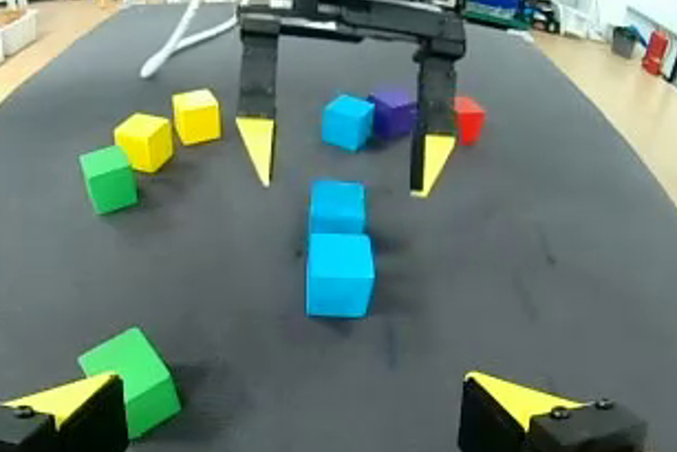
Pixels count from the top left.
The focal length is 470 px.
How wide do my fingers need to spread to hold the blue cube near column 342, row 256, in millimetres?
It measures about 31 mm.
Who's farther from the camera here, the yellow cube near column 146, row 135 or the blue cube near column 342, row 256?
The yellow cube is farther.
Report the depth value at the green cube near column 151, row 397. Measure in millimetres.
I'd say 164 mm.
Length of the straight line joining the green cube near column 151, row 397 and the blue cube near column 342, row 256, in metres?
Close to 0.110 m.
